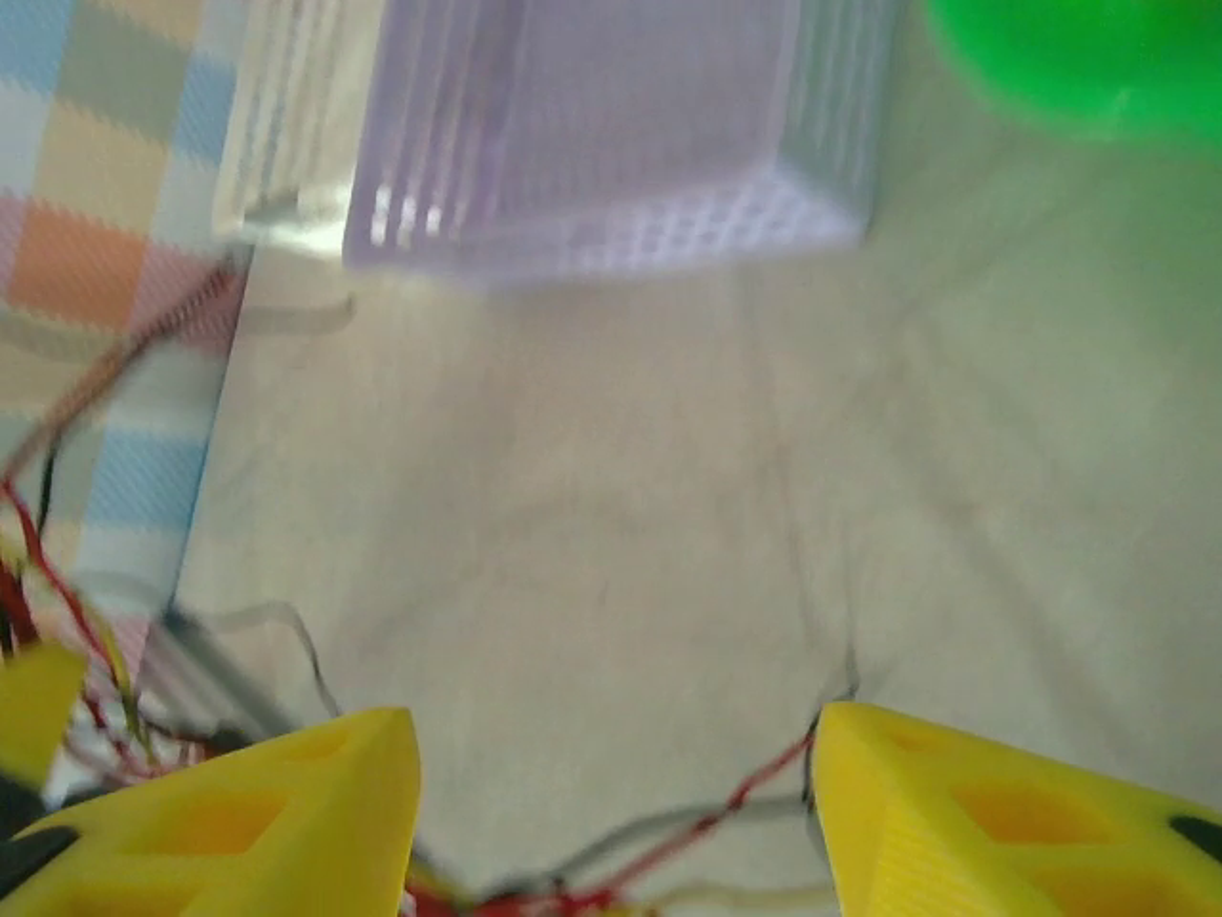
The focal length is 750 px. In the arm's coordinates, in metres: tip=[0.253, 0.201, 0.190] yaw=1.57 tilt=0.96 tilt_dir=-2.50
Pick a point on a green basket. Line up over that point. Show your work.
Green basket: pixel (1110, 67)
Going straight down, the gripper lands at: (1006, 691)
Error right in the image ≈ 0.060 m
Error up in the image ≈ 0.119 m
Image right, in the arm's axes = (cos(yaw), sin(yaw)) = (cos(1.57), sin(1.57)) = (0.001, 1.000)
Image up, in the arm's axes = (-sin(yaw), cos(yaw)) = (-1.000, 0.001)
Move = error right * image right + error up * image up = 0.060 * (0.001, 1.000) + 0.119 * (-1.000, 0.001) = (-0.119, 0.060) m
Target = tip + move = (0.253, 0.201) + (-0.119, 0.060) = (0.134, 0.261) m
Length of the move = sqrt((-0.119)^2 + 0.060^2) = 0.133 m
Lined up to begin with (within 0.02 m)? 0.133 >= 0.02, so no
